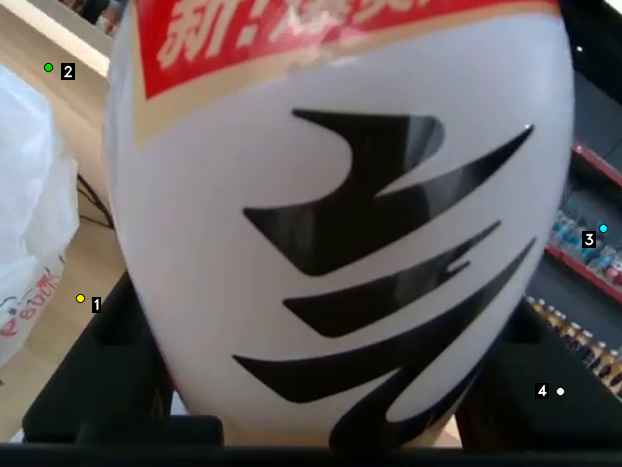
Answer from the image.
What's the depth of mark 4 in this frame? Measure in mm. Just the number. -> 74
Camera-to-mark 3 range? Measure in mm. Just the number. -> 2208
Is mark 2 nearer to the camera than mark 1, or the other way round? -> mark 1
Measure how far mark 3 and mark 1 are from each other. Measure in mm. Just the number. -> 2467
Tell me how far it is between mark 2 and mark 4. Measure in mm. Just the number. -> 642
